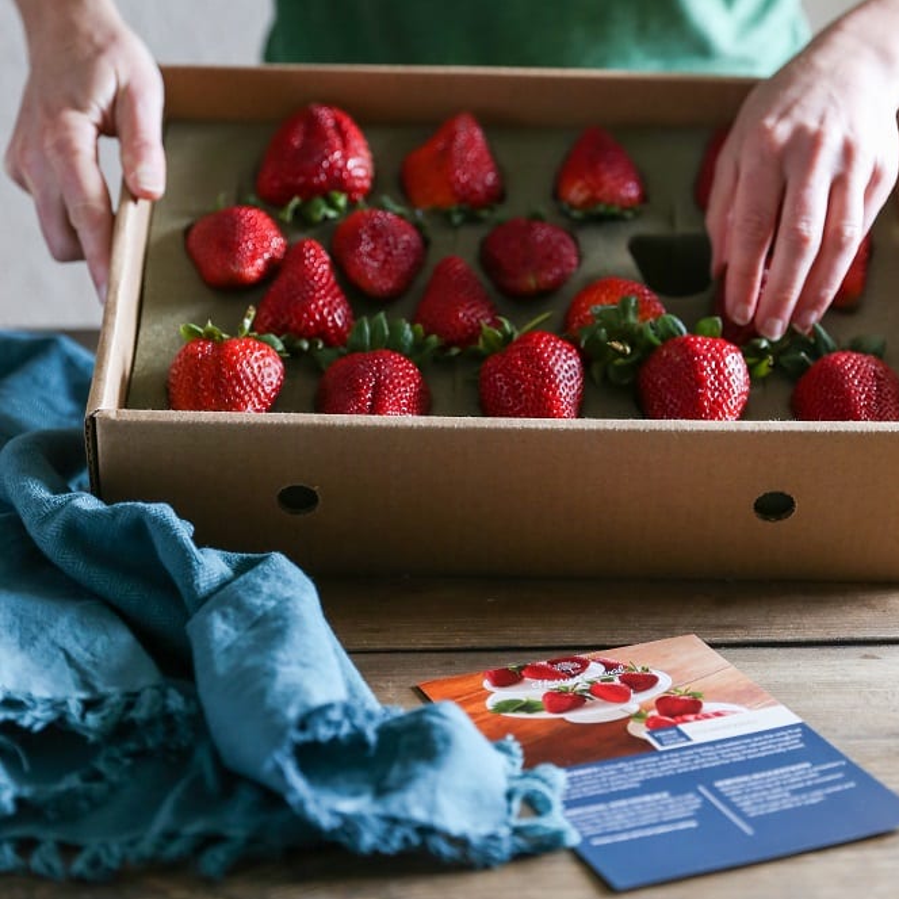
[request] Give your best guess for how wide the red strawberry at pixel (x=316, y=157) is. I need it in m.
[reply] 0.054 metres
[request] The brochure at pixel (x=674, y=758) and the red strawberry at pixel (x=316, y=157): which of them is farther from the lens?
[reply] The red strawberry
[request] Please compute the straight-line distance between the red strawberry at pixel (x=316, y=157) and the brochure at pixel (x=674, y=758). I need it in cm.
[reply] 39.5 centimetres
